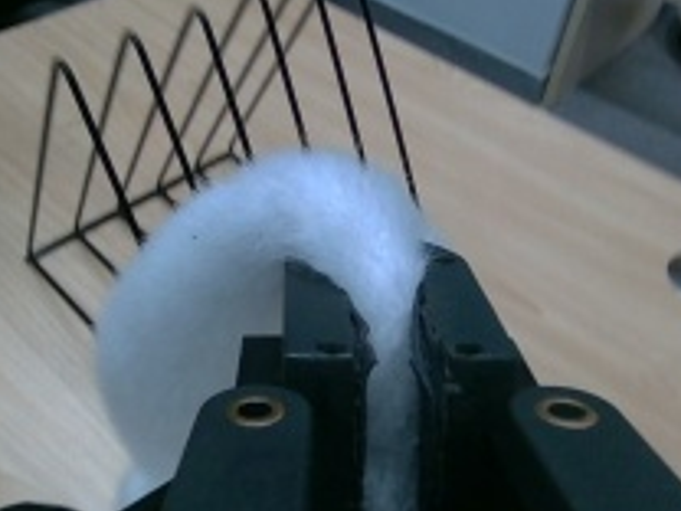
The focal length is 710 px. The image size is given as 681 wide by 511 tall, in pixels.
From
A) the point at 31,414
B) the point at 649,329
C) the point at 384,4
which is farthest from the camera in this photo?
the point at 384,4

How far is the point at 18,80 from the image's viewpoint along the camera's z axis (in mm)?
546

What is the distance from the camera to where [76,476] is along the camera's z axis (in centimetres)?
32.8

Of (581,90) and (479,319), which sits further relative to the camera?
(581,90)

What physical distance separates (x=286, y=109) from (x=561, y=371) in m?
0.284

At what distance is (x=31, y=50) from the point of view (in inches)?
22.70

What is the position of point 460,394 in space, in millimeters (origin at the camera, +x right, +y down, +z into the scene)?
(13, 15, 78)

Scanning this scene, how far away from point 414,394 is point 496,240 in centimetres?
38.9

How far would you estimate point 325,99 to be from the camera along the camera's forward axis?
1.842 ft

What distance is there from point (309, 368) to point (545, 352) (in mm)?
351

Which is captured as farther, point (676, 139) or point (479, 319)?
point (676, 139)

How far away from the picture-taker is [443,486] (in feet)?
0.266

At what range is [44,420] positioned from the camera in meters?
0.346

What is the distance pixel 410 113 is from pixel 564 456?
20.23 inches

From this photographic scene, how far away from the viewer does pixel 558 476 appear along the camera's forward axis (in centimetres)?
6.1

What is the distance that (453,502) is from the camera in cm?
8.1

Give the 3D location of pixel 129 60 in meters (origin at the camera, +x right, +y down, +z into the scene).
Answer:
(-0.174, -0.160, 0.576)

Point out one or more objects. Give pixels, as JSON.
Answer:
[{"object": "rack", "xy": [191, 106]}, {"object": "white fabric", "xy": [224, 286]}]
